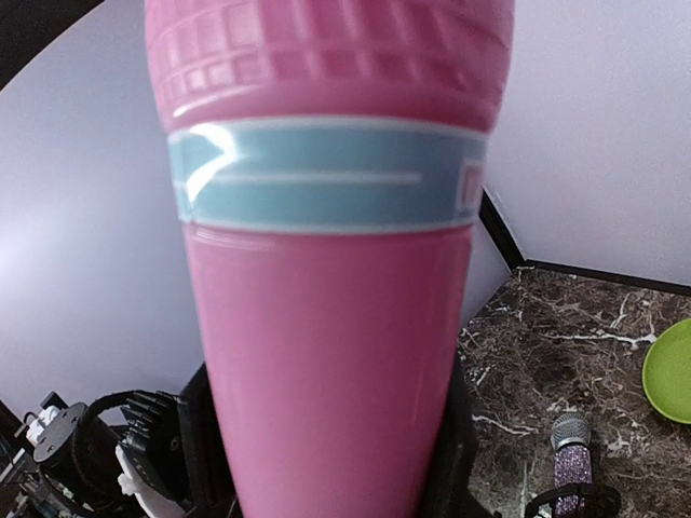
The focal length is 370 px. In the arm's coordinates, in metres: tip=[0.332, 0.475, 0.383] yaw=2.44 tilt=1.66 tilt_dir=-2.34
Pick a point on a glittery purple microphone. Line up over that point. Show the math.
Glittery purple microphone: at (569, 428)
Spot straight below the gripper: below the image
Gap right in the image ≈ 0.086 m
Gap up in the image ≈ 0.176 m
Image right, in the arm's axes = (cos(yaw), sin(yaw)) = (cos(2.44), sin(2.44)) = (-0.764, 0.645)
Image up, in the arm's axes = (-sin(yaw), cos(yaw)) = (-0.645, -0.764)
Move = gap right × image right + gap up × image up = 0.086 × (-0.764, 0.645) + 0.176 × (-0.645, -0.764) = (-0.179, -0.079) m
New position = tip + move = (0.332, 0.475) + (-0.179, -0.079) = (0.153, 0.396) m
Length of the move = √((-0.179)² + (-0.079)²) = 0.196 m
Lined up already (within 0.02 m)? 0.196 ≥ 0.02, so no
